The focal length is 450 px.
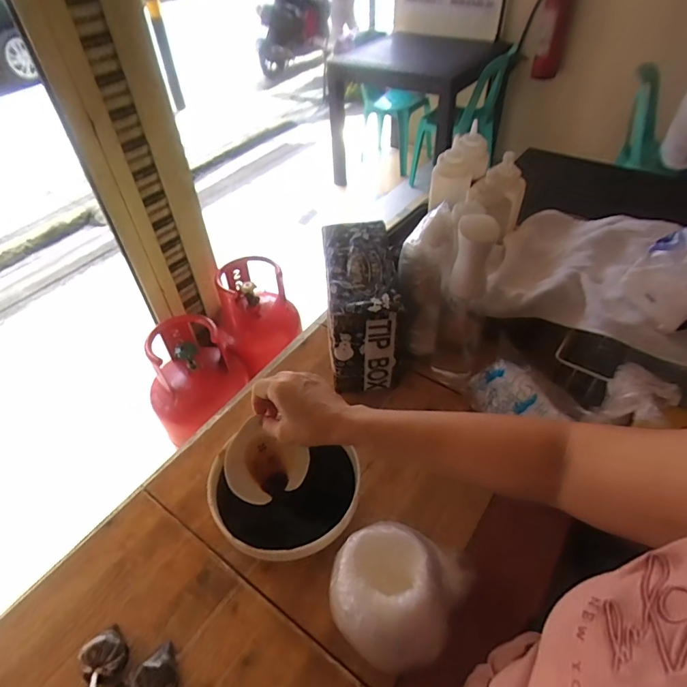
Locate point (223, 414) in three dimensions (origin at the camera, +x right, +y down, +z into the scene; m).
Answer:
(-0.190, 0.113, 0.714)

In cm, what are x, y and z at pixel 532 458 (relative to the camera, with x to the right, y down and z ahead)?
(17.2, 10.5, 41.0)

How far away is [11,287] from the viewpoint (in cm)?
237.7

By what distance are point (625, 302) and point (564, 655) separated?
0.508 metres

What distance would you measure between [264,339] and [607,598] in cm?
129.1

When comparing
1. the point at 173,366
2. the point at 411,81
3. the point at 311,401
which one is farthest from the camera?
the point at 411,81

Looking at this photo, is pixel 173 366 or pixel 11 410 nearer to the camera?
pixel 173 366

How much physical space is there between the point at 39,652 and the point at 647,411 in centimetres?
75.1

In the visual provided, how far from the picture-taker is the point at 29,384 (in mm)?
2034

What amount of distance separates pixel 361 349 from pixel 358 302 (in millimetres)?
73

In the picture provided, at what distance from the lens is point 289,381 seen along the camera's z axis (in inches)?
19.23

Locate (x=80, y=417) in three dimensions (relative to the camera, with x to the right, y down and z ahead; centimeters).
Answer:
(-125.2, 35.1, 214.3)

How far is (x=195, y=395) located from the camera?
4.273ft

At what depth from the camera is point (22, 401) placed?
2020 mm

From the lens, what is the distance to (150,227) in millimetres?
1196

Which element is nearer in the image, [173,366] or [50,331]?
[173,366]

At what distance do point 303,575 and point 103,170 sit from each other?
992 millimetres

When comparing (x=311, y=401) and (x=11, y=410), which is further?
(x=11, y=410)

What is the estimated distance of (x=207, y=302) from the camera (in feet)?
4.837

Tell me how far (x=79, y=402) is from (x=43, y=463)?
11.83 inches

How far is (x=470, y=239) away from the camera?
0.547m

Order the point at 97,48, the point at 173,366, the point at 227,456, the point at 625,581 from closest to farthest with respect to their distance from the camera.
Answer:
the point at 625,581 < the point at 227,456 < the point at 97,48 < the point at 173,366

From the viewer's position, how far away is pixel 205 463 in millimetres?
649
